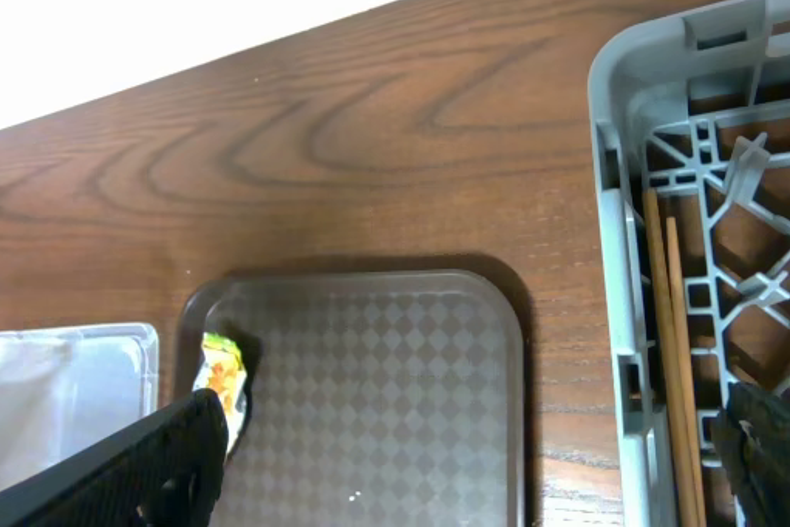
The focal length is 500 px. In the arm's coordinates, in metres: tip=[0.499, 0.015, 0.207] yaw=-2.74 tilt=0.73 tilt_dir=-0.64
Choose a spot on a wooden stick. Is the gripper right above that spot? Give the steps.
Wooden stick: at (651, 220)
Going straight down, the gripper lands at: (618, 371)
Error right in the image ≈ 0.024 m
Error up in the image ≈ 0.082 m
Image right, in the arm's axes = (cos(yaw), sin(yaw)) = (cos(-2.74), sin(-2.74)) = (-0.920, -0.391)
Image up, in the arm's axes = (-sin(yaw), cos(yaw)) = (0.391, -0.920)
Move = error right × image right + error up × image up = 0.024 × (-0.920, -0.391) + 0.082 × (0.391, -0.920) = (0.010, -0.085) m
Goal = tip + move = (0.499, 0.015) + (0.010, -0.085) = (0.509, -0.070) m
Length of the move = √(0.010² + (-0.085)²) = 0.086 m
Lined up (within 0.02 m)? 0.086 ≥ 0.02, so no
